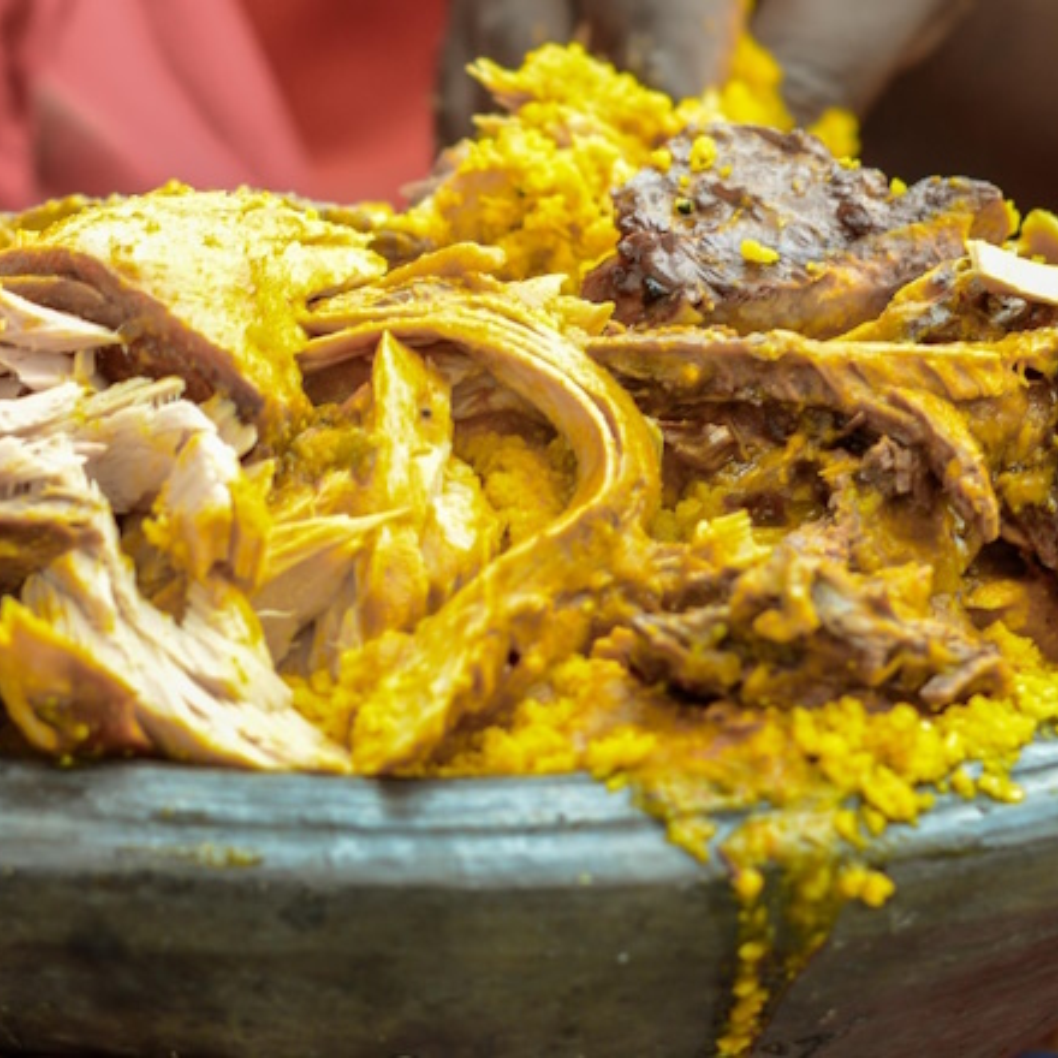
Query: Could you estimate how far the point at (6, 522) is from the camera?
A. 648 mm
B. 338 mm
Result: B
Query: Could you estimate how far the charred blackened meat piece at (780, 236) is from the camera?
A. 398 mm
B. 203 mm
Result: A
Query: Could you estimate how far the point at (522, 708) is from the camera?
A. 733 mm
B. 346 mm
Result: B
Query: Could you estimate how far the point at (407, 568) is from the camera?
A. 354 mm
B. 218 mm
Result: A
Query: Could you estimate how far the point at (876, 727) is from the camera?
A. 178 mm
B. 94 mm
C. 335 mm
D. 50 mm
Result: C
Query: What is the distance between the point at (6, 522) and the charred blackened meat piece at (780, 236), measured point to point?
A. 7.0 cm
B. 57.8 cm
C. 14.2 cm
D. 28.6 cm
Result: C
